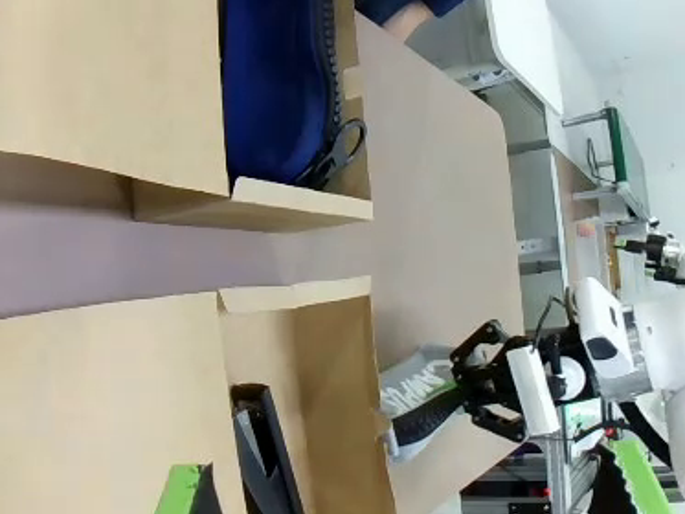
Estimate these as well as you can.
In three-dimensional space, how far apart are the spot at pixel column 494, row 250 and the spot at pixel column 285, row 353? roughly 57.9 cm
Give the depth of the spot at pixel column 285, row 353 relative to the camera. roughly 56.0 cm
Between the spot at pixel column 553, row 223 and the spot at pixel column 625, row 142, what's the distance? roughly 37.6 cm
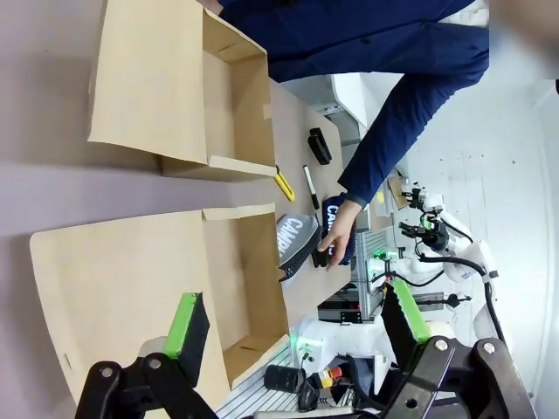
In three-dimensional space, how far apart are the spot at pixel column 108, row 224 and the spot at pixel column 212, row 121? roughly 31.3 cm
Give the depth of the spot at pixel column 148, row 113 relative to the camera. roughly 27.9 cm
Between the spot at pixel column 148, row 113 and the spot at pixel column 472, row 152, what's the distance? roughly 348.6 cm
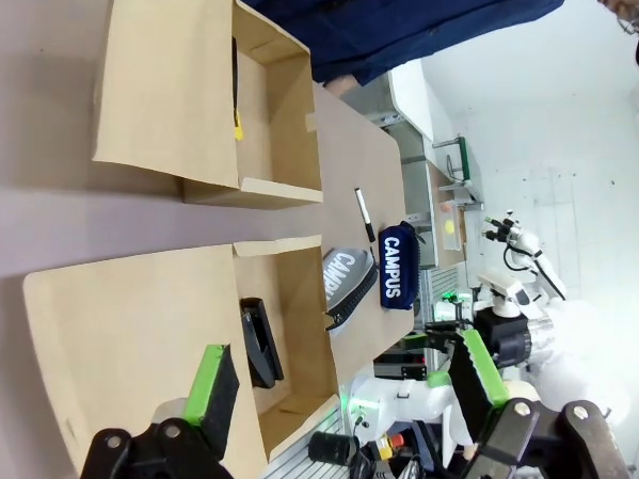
In three-dimensional space, how far apart are the spot at pixel column 259, row 403 and the spot at pixel column 240, row 397? roughly 16.4 cm
Give the depth of the spot at pixel column 314, row 358 relative to the camera. roughly 54.4 cm
Between the spot at pixel column 352, row 363 and the spot at pixel column 566, row 435, what's the distance? roughly 71.4 cm
